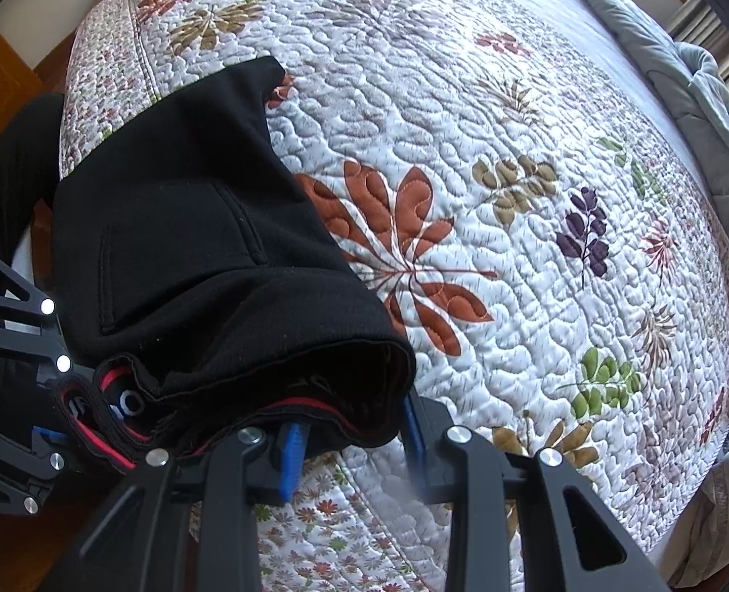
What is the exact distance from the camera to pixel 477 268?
0.656 feet

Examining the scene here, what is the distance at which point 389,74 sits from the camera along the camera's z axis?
9.07 inches

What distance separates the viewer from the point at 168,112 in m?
0.169

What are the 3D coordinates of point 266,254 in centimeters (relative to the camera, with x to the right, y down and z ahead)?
(-5.1, -2.2, 15.6)

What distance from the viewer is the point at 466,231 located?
0.205 m

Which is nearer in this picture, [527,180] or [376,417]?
[376,417]

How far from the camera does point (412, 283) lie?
0.196 metres

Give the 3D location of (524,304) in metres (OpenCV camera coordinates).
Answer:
(0.113, 0.006, 0.197)

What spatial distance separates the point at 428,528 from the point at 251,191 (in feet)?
0.852

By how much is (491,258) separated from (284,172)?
0.150 metres

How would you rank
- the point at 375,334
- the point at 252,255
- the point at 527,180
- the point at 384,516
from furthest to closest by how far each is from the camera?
the point at 527,180
the point at 384,516
the point at 252,255
the point at 375,334

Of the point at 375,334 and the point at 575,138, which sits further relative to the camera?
the point at 575,138

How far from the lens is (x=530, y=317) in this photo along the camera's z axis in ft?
0.643

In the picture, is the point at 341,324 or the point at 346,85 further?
the point at 346,85

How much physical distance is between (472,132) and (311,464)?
0.927 feet

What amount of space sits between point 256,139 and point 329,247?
0.093 metres

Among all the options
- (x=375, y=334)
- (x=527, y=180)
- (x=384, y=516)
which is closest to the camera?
(x=375, y=334)

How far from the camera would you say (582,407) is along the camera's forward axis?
0.185 metres

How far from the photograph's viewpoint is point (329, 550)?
16.8cm

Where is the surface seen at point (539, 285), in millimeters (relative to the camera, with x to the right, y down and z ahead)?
(129, -8, 202)

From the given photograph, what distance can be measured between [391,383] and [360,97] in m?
0.233

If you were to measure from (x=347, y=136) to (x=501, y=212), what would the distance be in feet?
0.426

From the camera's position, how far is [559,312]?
19.8 cm
